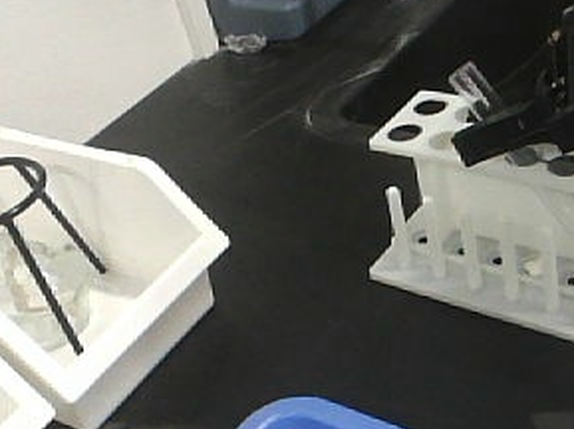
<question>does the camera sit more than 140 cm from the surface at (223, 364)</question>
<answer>no</answer>
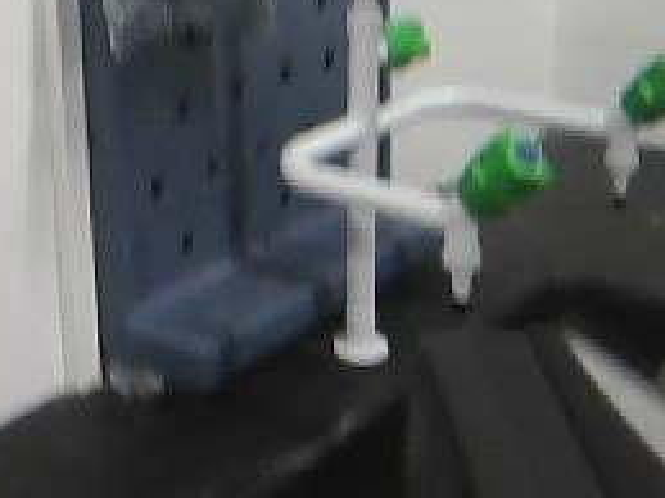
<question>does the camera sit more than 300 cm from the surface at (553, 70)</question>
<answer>no</answer>
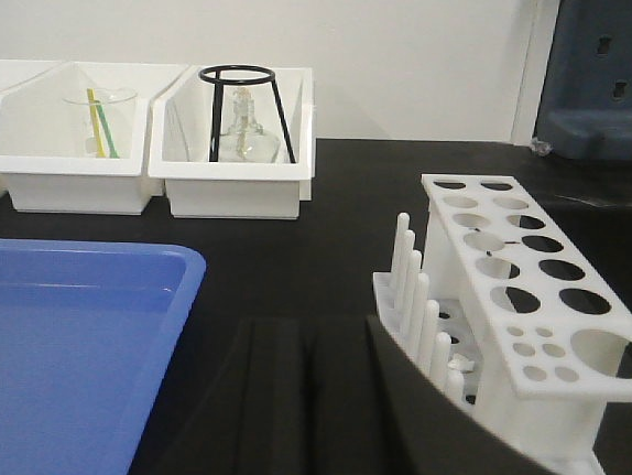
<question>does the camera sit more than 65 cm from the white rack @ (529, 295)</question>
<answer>no</answer>
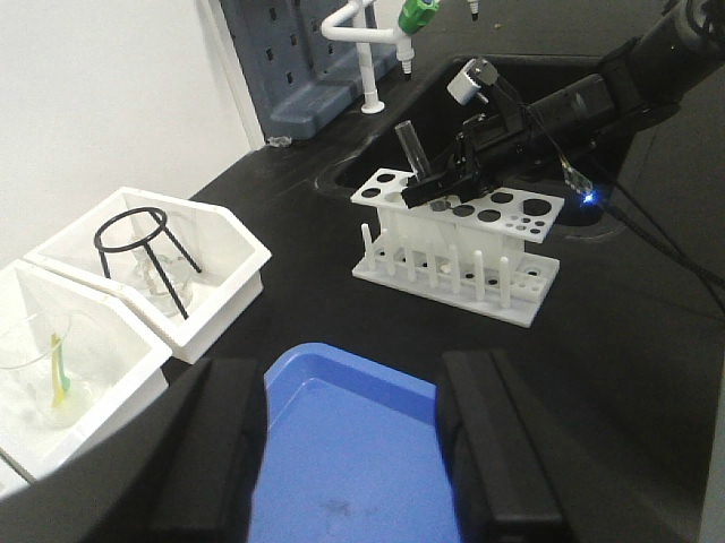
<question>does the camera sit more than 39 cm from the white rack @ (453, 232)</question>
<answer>yes</answer>
